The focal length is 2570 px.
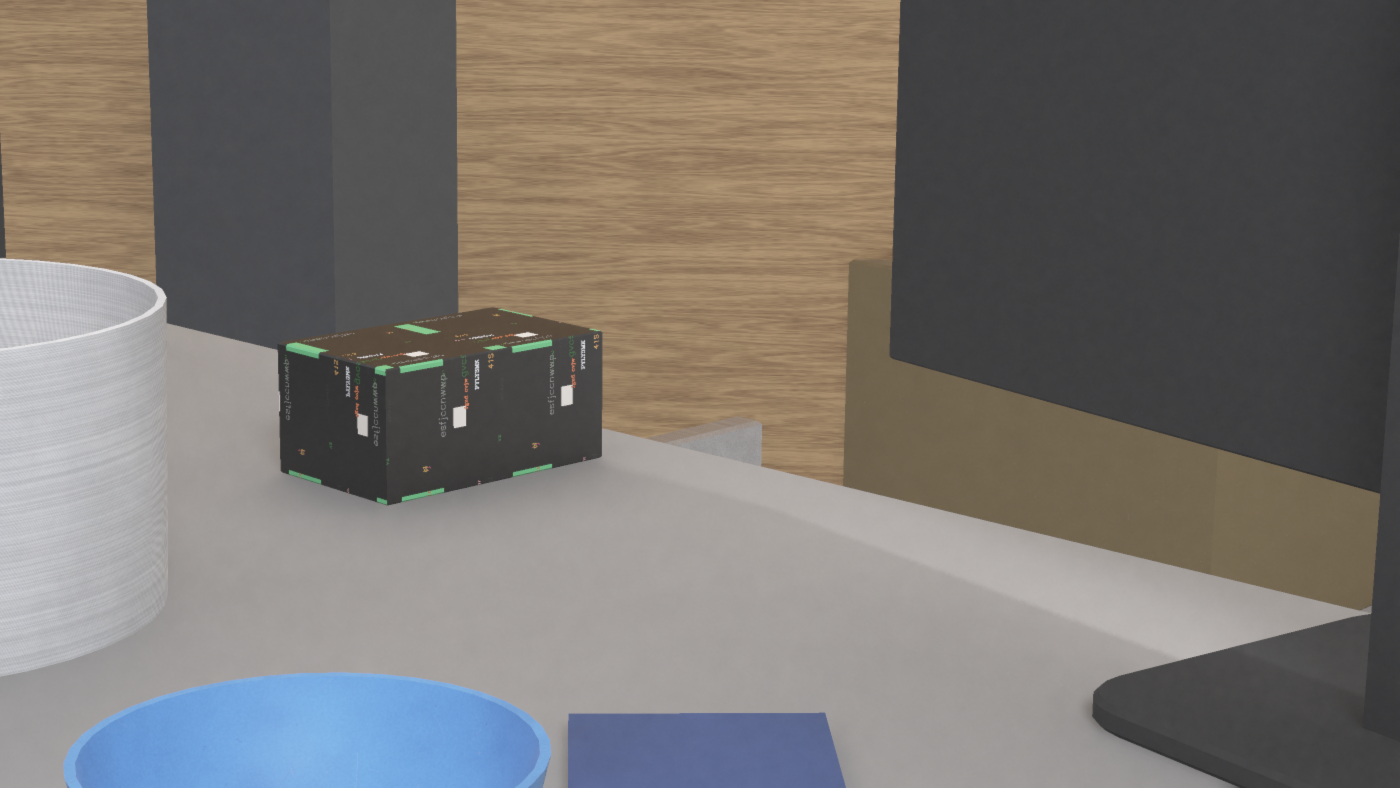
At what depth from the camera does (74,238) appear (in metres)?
3.542

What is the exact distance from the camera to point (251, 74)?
2672mm

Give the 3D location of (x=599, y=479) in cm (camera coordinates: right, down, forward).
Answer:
(-4.5, 3.9, 115.8)

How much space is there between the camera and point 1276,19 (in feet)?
2.808

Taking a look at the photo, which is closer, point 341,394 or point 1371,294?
point 1371,294

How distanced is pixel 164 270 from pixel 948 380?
1.108m

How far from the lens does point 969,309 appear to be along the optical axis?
99.9cm

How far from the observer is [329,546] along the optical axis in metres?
1.048

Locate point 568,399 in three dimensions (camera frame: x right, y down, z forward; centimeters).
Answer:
(-6.0, 0.3, 117.5)

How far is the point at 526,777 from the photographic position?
0.674m

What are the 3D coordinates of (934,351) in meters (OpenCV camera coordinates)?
(0.093, -0.017, 1.019)

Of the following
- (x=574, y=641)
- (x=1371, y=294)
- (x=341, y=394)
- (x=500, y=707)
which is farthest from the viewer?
(x=341, y=394)

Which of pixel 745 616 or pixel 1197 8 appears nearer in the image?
pixel 1197 8

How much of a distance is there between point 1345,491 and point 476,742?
284.6cm

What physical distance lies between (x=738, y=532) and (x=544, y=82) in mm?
2461

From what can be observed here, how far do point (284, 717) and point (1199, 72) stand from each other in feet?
1.259

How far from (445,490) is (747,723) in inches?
12.98

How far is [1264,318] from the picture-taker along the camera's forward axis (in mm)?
876

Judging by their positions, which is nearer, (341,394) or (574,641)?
(574,641)

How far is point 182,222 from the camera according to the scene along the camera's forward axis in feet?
9.170

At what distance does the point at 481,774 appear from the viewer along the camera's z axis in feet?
2.388

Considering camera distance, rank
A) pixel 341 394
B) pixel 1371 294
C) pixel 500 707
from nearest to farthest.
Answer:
pixel 500 707 < pixel 1371 294 < pixel 341 394

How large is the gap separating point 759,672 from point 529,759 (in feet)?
0.684
